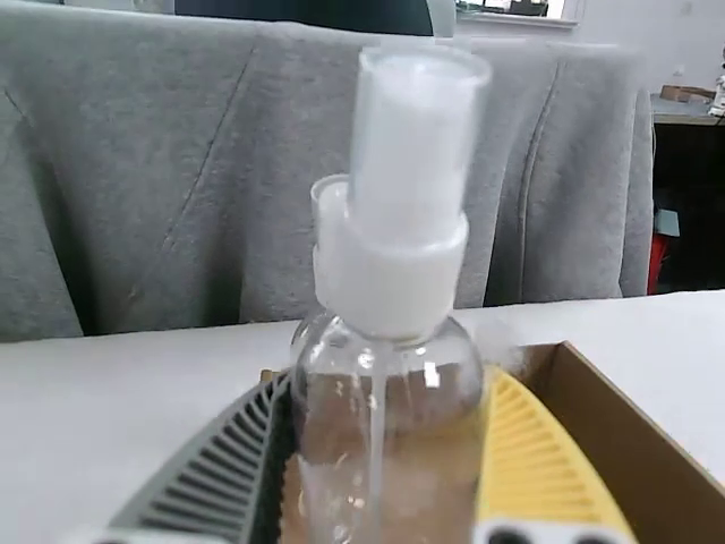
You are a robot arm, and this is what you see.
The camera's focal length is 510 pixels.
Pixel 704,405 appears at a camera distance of 30 cm.
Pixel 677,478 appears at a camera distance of 19 cm.
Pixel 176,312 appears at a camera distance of 38 cm.
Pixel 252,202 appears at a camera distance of 33 cm.
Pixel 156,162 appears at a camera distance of 32 cm.
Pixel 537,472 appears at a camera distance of 9 cm.
